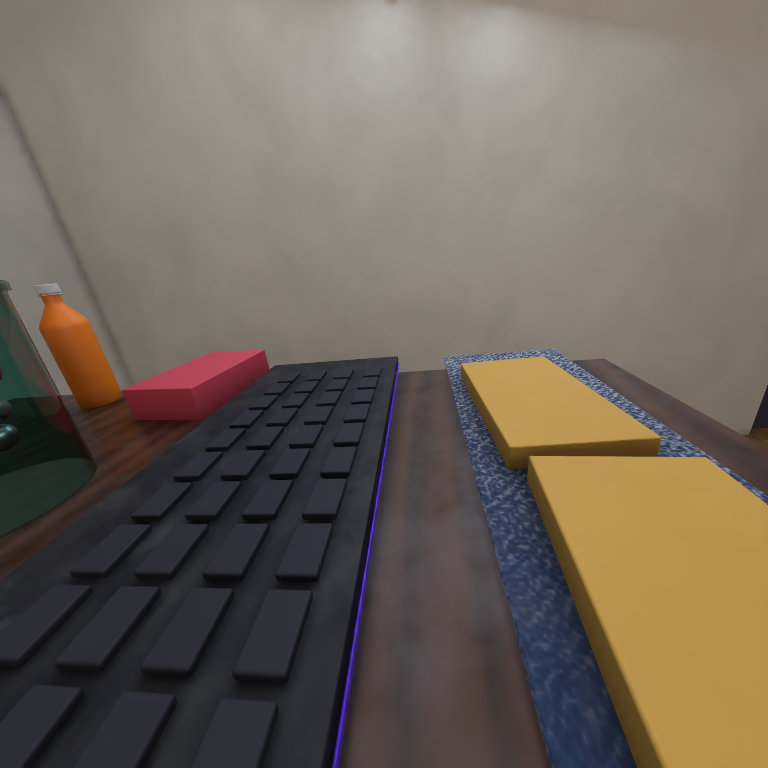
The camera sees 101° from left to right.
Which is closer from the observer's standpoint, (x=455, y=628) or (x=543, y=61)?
(x=455, y=628)

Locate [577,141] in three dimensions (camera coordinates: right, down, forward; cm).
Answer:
(69.1, -86.6, 111.6)

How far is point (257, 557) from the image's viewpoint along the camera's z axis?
0.711ft

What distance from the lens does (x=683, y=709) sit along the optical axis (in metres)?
0.118

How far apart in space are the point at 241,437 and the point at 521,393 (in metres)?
0.344

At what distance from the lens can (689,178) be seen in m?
1.125

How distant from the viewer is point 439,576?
20.9cm

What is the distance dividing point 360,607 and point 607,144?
5.164ft

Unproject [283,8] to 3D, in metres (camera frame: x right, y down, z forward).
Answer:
(-0.339, -1.268, 1.056)

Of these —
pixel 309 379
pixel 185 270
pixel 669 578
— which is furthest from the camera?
pixel 185 270

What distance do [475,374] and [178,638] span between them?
0.403m

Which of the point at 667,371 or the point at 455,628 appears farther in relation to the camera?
the point at 667,371

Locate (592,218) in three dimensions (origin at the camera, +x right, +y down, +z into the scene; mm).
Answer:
(800, -635, 1200)

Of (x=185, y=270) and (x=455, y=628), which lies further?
(x=185, y=270)

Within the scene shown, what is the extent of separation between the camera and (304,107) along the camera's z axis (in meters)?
1.154

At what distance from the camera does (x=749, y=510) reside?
19.5 cm

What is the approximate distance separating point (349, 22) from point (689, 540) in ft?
5.249

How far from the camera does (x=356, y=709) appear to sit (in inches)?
5.96

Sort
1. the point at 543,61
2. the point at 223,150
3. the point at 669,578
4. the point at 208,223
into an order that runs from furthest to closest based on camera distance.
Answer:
the point at 208,223 > the point at 223,150 > the point at 543,61 > the point at 669,578

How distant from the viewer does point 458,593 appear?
0.197 m

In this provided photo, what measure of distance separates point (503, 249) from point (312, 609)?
1.386 meters

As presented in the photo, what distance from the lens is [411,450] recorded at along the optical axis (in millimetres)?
347

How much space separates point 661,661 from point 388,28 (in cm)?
160.4
